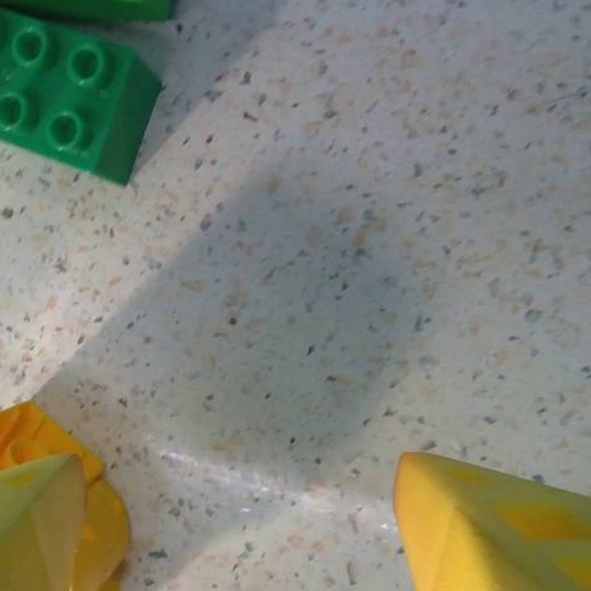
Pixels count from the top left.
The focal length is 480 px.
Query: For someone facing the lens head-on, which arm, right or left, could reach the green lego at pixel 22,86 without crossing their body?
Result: right
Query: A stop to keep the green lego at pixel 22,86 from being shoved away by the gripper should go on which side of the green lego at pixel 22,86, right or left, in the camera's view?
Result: left
